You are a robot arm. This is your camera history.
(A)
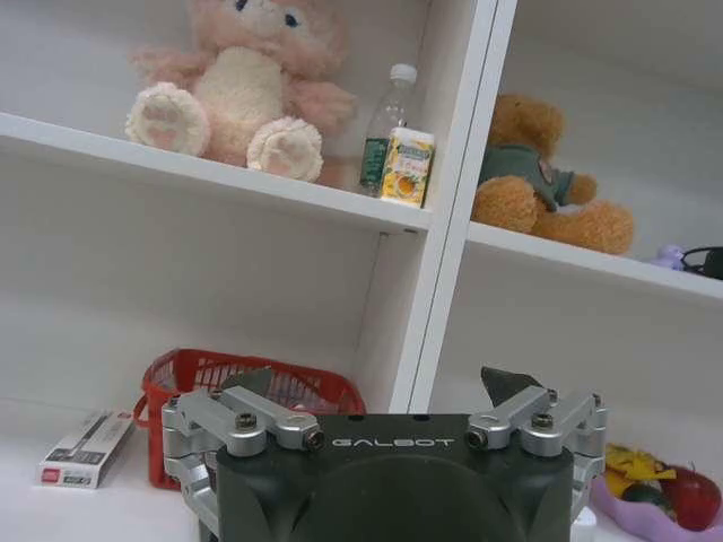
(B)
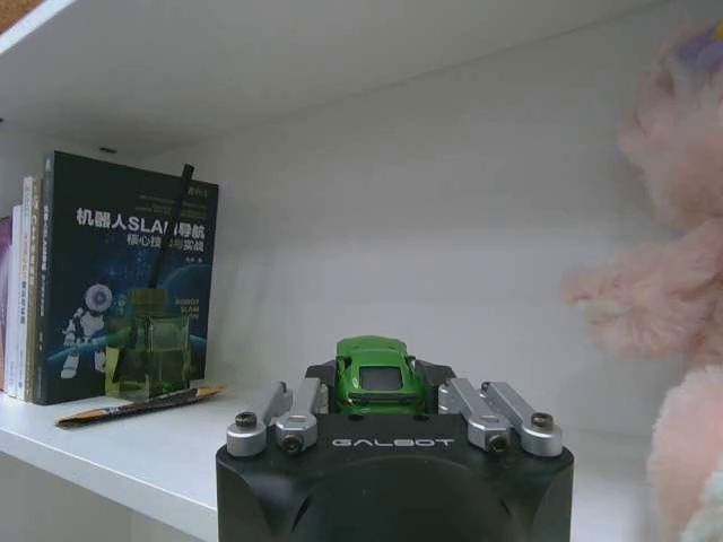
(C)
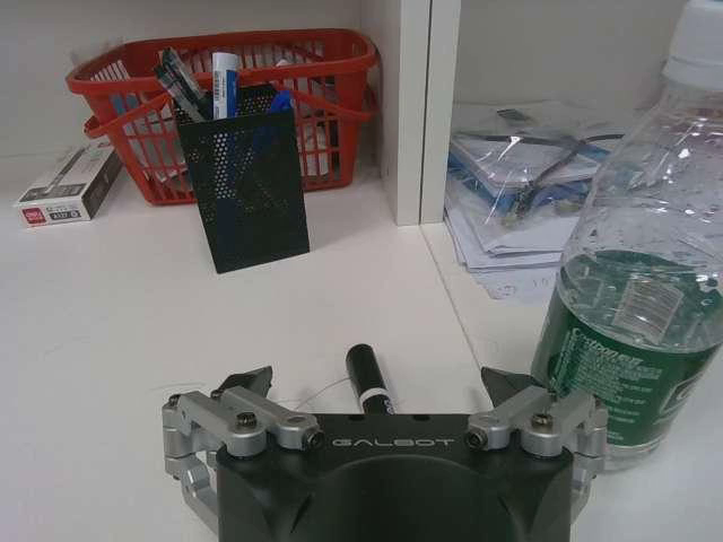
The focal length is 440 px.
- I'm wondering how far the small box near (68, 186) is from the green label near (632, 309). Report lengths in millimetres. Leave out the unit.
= 446
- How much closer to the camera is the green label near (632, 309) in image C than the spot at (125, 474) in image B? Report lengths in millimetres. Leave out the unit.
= 119
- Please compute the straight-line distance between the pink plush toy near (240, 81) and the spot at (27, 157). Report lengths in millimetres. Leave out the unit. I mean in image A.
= 293
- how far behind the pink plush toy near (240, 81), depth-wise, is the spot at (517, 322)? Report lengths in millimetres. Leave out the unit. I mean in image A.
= 215
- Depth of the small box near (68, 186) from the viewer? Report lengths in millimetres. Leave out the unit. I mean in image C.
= 400
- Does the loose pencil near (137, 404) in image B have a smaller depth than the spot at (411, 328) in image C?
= Nope.
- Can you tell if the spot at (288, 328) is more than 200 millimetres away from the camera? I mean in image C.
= Yep.
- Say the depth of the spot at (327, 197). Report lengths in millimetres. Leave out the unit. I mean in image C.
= 413
